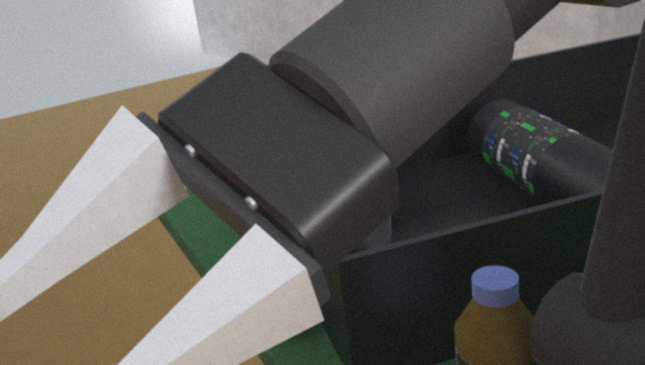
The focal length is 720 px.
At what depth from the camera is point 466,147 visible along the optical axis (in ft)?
3.261

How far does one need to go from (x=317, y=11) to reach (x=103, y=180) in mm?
4345

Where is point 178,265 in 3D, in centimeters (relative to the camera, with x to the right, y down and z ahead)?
(-51.2, 29.3, 254.3)

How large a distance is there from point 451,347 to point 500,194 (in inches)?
12.40

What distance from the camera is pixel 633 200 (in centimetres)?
39.4

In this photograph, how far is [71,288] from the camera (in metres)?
2.486

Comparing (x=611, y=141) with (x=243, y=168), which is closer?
(x=243, y=168)

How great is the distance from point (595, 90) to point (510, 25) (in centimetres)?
81.8

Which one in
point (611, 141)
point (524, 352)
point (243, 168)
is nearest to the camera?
point (243, 168)

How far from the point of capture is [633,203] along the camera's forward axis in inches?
15.50

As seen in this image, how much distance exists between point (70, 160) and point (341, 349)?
3373 millimetres

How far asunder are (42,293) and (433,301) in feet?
7.209

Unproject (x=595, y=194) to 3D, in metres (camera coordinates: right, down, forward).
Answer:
(0.224, 0.010, 0.586)

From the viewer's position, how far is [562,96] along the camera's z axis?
1.008 m

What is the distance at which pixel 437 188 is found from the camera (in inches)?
35.59

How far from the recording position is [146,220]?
0.895ft

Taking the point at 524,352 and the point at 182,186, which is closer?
the point at 182,186

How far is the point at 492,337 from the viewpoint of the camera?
46.3 cm

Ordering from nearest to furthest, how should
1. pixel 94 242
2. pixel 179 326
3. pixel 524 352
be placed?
pixel 179 326 < pixel 94 242 < pixel 524 352

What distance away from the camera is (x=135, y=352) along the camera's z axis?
21.5 cm

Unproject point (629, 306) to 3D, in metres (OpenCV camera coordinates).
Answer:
(0.172, 0.069, 0.402)

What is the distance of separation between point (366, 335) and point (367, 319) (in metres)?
0.015
